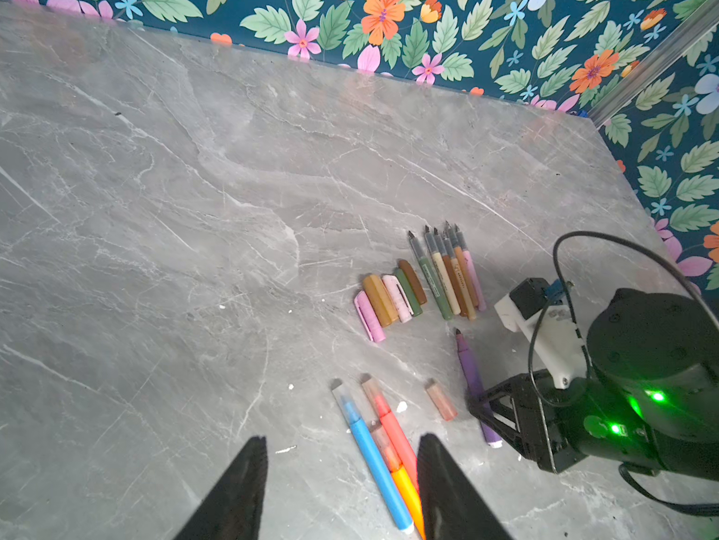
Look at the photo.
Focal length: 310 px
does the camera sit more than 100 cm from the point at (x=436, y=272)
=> No.
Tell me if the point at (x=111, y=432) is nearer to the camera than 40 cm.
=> Yes.
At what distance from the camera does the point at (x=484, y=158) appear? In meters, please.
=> Roughly 0.569 m.
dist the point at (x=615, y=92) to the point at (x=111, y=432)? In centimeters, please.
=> Roughly 106.6 cm.
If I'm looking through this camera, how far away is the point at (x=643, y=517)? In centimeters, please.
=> Roughly 37.2 cm.
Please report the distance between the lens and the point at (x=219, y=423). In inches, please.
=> Roughly 10.7 in.
